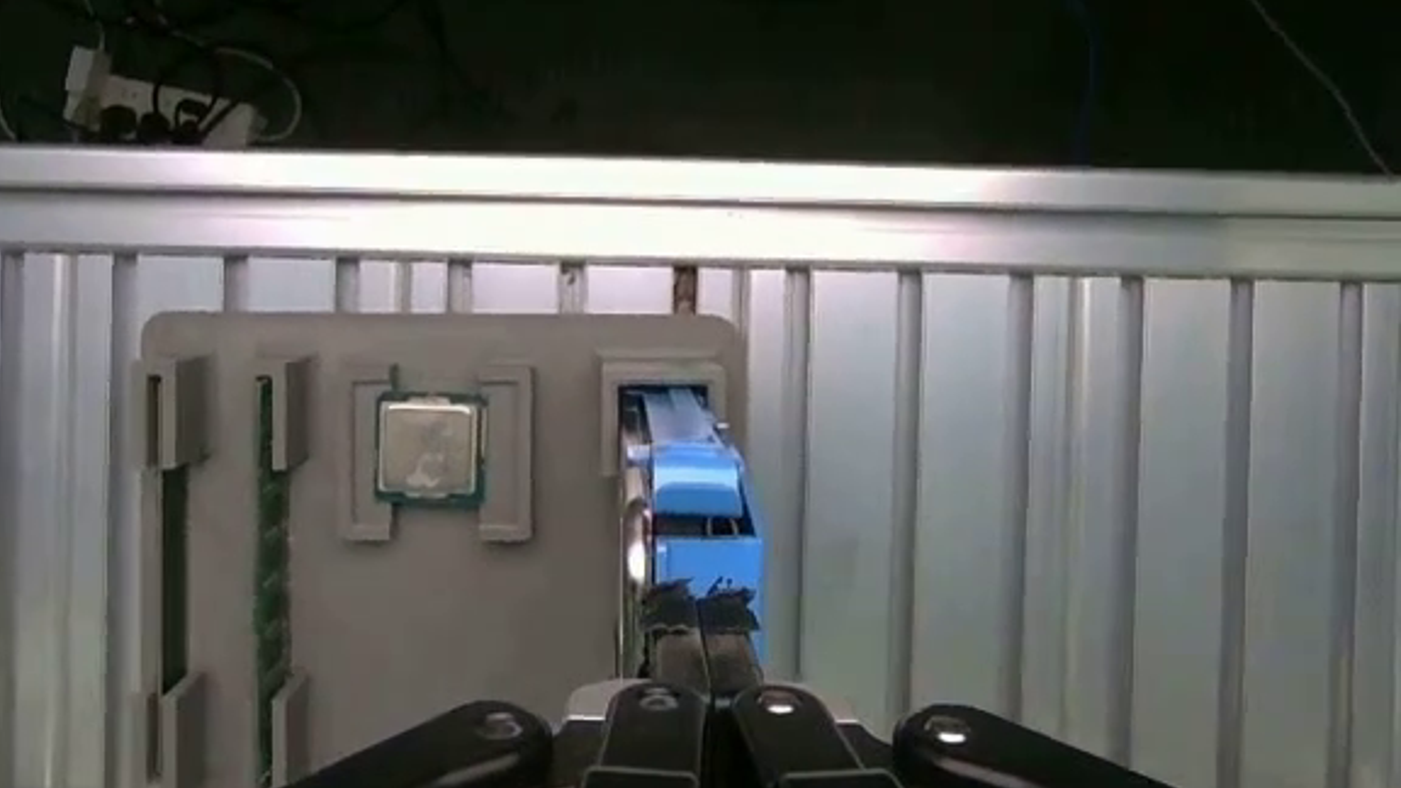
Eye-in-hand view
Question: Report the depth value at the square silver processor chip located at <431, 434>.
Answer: 31.7 centimetres

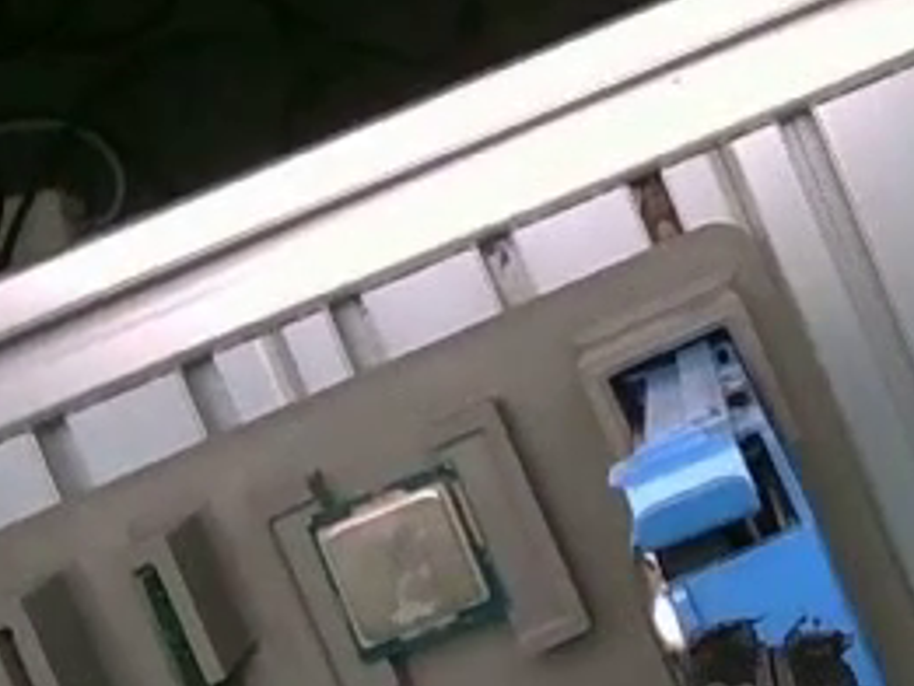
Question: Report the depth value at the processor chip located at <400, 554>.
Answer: 31.8 centimetres

